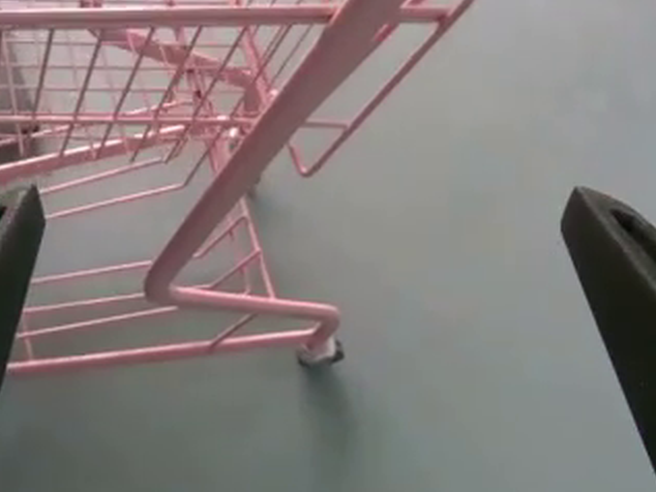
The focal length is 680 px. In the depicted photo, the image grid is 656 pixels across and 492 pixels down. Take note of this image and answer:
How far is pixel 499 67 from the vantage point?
158.2 centimetres

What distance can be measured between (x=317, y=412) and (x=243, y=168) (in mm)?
721

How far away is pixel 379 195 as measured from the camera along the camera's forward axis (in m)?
1.330

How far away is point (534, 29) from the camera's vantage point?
1.671 metres

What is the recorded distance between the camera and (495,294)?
1.318 meters

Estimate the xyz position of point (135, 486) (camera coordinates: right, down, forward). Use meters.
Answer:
(-0.283, 0.355, 0.983)

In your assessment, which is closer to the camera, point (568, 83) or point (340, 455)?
point (340, 455)

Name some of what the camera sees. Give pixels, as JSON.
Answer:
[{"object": "pink cart", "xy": [292, 85]}]

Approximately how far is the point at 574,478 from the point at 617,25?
113.4 cm

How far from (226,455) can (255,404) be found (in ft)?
0.303

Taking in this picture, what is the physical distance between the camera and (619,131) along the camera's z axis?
1609 millimetres

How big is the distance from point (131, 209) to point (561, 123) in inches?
38.53

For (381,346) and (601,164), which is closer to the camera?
(381,346)

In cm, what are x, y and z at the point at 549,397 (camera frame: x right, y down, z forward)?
(38.5, 26.8, 126.1)

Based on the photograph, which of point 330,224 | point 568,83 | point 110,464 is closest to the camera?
point 110,464

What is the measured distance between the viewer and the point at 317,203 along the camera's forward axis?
1.281 metres

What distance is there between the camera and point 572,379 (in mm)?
1292

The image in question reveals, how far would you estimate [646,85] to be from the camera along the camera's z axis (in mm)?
1704
